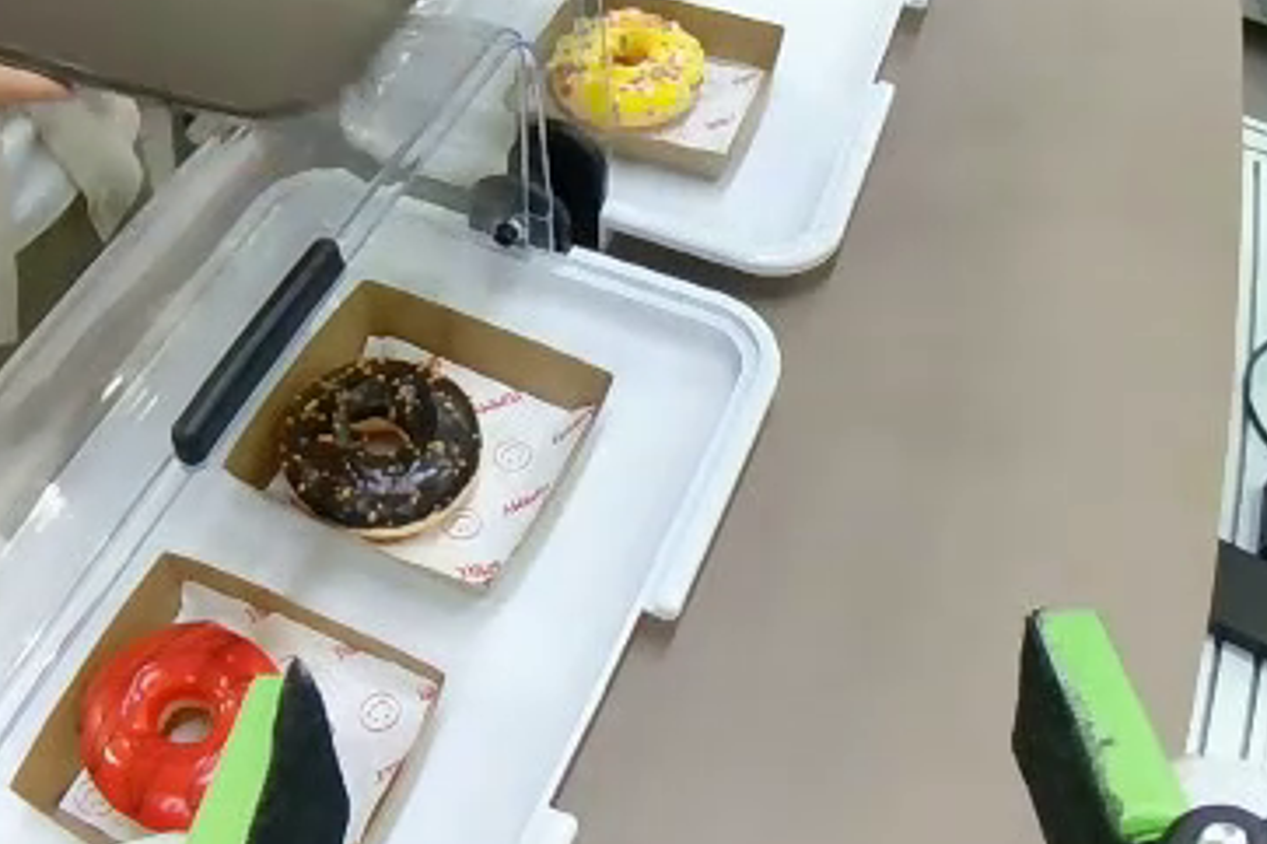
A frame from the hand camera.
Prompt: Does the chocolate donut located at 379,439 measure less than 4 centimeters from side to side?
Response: No.

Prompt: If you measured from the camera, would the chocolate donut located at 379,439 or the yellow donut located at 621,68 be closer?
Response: Out of the chocolate donut located at 379,439 and the yellow donut located at 621,68, closest to the camera is the chocolate donut.

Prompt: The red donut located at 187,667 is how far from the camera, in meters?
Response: Measured from the camera, the red donut located at 187,667 is 0.495 meters away.

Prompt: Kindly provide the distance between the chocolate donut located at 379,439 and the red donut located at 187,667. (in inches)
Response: The actual distance between the chocolate donut located at 379,439 and the red donut located at 187,667 is close to 5.6 inches.

